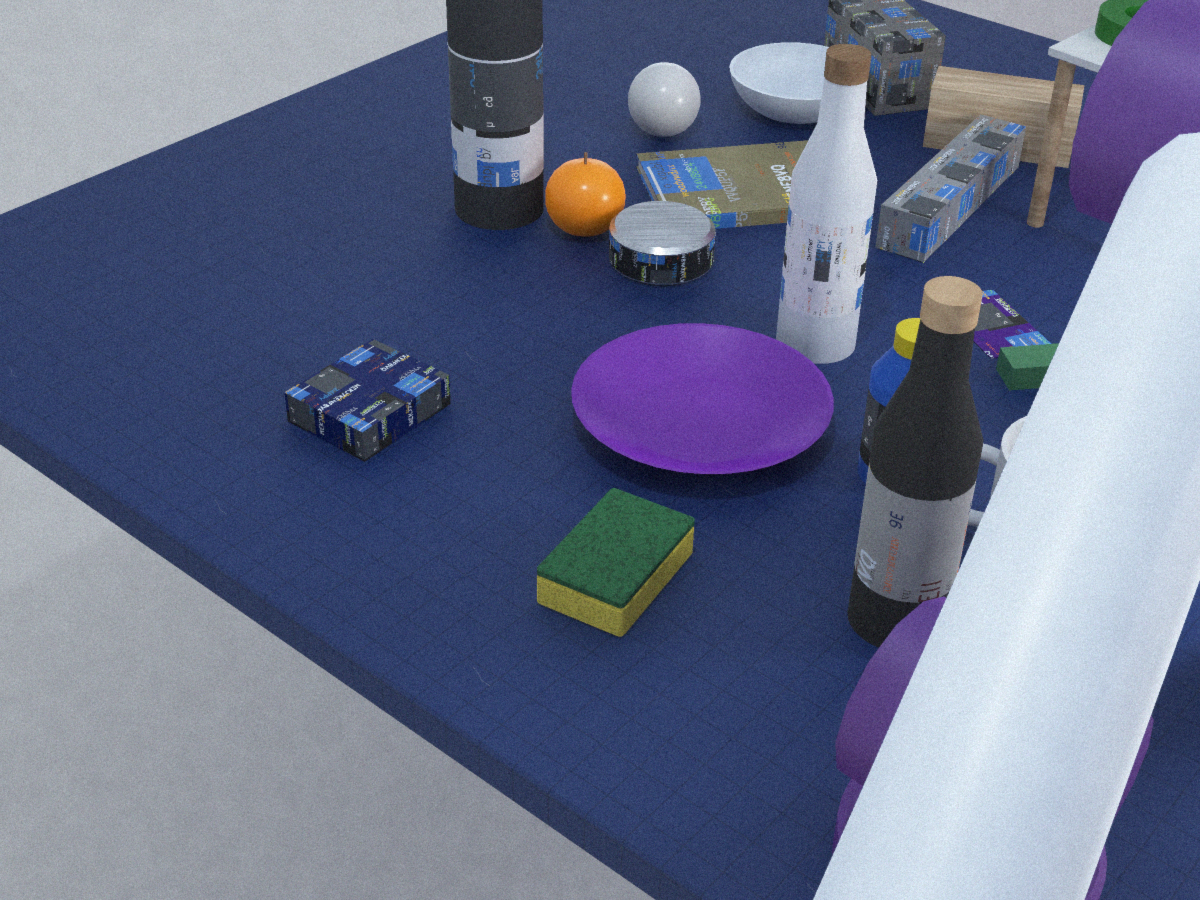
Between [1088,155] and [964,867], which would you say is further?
[1088,155]

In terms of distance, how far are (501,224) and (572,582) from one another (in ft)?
1.572

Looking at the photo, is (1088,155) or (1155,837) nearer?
(1088,155)

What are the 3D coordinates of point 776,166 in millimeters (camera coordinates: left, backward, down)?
(-155, -1423, -250)

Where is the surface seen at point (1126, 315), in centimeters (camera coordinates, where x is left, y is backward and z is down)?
(-19.4, -59.6, -5.0)

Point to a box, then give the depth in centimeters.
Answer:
(892, 49), 150.2 centimeters

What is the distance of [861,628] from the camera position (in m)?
0.962

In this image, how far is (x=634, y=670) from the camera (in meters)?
0.941

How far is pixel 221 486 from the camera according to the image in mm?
1072

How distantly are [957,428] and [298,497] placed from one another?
0.439 metres

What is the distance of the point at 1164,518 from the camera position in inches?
21.70

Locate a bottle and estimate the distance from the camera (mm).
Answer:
[920,470], 876 mm

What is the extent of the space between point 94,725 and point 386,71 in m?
0.906

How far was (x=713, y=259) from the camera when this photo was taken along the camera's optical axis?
4.286ft

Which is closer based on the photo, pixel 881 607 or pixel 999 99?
pixel 881 607

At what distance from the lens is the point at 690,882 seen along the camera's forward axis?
0.820 meters

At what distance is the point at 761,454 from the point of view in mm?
1096

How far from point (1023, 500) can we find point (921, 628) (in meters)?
0.206

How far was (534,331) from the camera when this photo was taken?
122.9 cm
